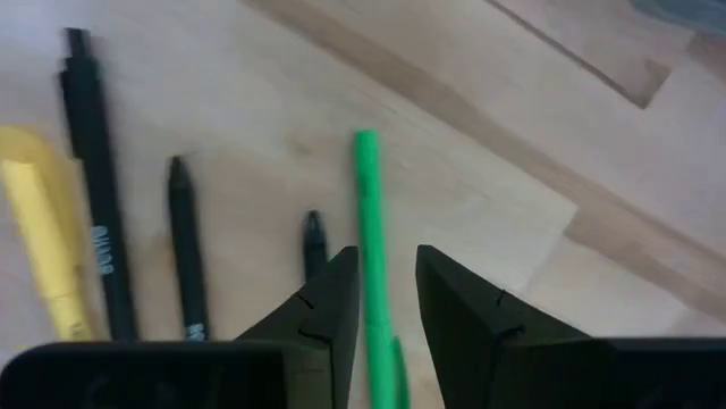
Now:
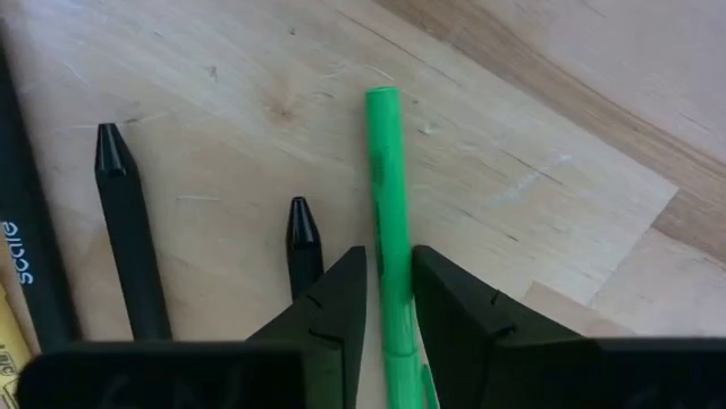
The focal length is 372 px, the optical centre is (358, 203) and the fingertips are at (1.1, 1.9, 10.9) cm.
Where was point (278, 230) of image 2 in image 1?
[295, 233]
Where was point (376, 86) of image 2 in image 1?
[364, 130]
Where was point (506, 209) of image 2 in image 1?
[459, 220]
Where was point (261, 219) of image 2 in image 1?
[282, 226]
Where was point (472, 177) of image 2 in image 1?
[434, 197]
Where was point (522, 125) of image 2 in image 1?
[470, 162]
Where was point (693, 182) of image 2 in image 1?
[590, 204]
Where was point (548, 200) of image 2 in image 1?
[489, 213]
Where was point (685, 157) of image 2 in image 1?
[584, 187]
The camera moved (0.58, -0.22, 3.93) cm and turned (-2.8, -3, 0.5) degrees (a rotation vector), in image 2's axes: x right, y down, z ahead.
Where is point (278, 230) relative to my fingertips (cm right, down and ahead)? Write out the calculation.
Same point in image 1: (295, 233)
Lens distortion: small
With the camera's turn undone = (295, 233) rotated by (2.8, 3, -0.5) degrees = (315, 215)
Disparity in x = 315 - 278 = 37 px
Pixels from centre = 315 - 358 = -43 px
Depth = (focal length * move right - pixels from centre * move ahead) / disparity = (372 * 0.58 - (-43) * 3.93) / 37 = (215.76 - (-168.99)) / 37 = 384.75 / 37 = 10.4 cm
Right of the camera = (x - centre x) * depth / focal length = (278 - 358) * 10.4 / 372 = -2.2 cm
Down from the camera = (y - centre y) * depth / focal length = (230 - 203) * 10.4 / 372 = 0.8 cm
Offset = (right, down, depth) - fingertips = (-2.2, 0.8, 10.4) - (1.1, 1.9, 10.9) = (-3.3, -1.1, -0.5) cm
Between the fingers? maybe
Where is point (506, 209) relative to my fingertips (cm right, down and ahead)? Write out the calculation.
Same point in image 1: (459, 220)
Lens distortion: small
With the camera's turn undone = (459, 220) rotated by (2.8, 3, -0.5) degrees = (480, 201)
Disparity in x = 480 - 506 = -26 px
Pixels from centre = 480 - 358 = 122 px
Depth = (focal length * move right - pixels from centre * move ahead) / disparity = (372 * 0.58 - 122 * 3.93) / (-26) = (215.76 - 479.46) / (-26) = -263.7 / (-26) = 10.1 cm
Right of the camera = (x - centre x) * depth / focal length = (506 - 358) * 10.1 / 372 = 4.0 cm
Down from the camera = (y - centre y) * depth / focal length = (209 - 203) * 10.1 / 372 = 0.2 cm
Offset = (right, down, depth) - fingertips = (4.0, 0.2, 10.1) - (1.1, 1.9, 10.9) = (2.9, -1.7, -0.8) cm
Between the fingers? no
